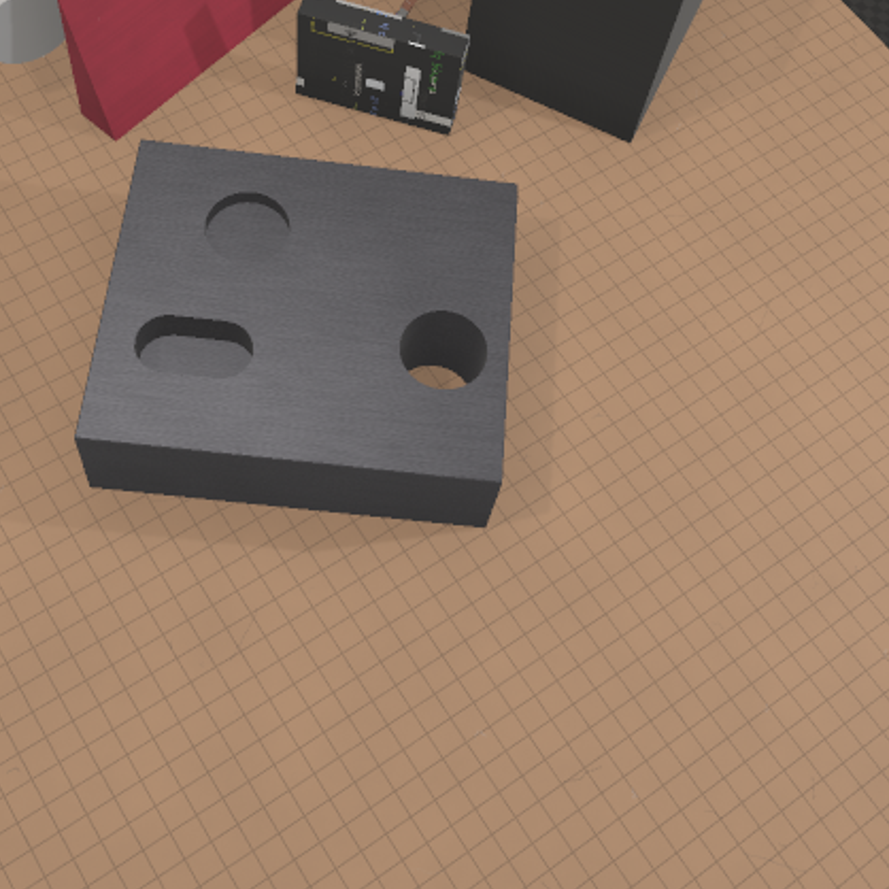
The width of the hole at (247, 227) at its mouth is 0.04 meters.
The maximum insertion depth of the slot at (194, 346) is 0.02 meters.
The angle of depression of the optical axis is 66 degrees.
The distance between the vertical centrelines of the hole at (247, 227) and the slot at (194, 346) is 0.07 meters.
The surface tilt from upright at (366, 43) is 1 degree.
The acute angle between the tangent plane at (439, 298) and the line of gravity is 89 degrees.
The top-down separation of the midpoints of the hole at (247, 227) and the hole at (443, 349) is 0.11 meters.
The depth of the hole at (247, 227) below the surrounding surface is 0.01 meters.
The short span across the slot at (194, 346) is 0.03 meters.
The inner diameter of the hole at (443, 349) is 0.04 meters.
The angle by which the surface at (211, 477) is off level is 90 degrees.
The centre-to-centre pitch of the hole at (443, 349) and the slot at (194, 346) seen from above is 0.11 meters.
